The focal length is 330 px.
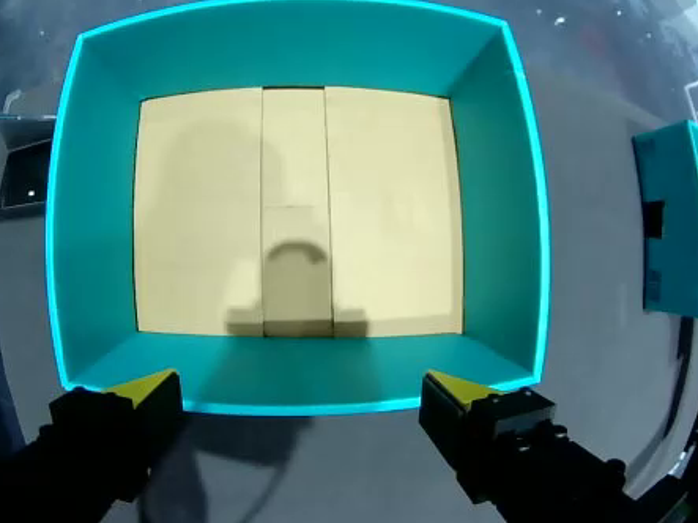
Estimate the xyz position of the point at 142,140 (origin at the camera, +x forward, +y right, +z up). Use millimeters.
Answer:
(298, -223, 133)

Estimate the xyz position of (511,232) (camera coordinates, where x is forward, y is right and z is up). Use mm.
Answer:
(258, 138, 24)

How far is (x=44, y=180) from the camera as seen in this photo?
27.9 cm

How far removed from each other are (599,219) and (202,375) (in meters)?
0.53

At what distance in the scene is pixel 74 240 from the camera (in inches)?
7.87

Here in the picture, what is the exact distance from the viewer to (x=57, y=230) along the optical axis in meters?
0.18

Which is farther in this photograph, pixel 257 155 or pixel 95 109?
pixel 257 155

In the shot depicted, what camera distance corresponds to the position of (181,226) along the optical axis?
309 millimetres

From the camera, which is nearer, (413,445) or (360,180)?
(360,180)

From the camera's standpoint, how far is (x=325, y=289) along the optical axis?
1.083ft

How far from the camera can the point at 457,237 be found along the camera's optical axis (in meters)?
0.35

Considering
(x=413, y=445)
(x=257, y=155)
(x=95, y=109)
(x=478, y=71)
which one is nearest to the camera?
(x=95, y=109)

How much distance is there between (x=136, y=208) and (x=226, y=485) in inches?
13.76

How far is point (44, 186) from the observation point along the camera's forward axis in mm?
279

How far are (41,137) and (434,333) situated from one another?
55.0 centimetres

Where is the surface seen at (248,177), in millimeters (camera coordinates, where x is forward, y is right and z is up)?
(316, -100, 85)

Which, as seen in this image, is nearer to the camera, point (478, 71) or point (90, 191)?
point (90, 191)

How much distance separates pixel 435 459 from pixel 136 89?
0.56 m

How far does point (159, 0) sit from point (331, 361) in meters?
0.50

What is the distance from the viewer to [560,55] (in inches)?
14.70

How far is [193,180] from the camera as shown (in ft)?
1.01

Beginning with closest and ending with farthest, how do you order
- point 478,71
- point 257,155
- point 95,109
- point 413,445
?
point 95,109
point 478,71
point 257,155
point 413,445

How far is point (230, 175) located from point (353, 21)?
19.1cm
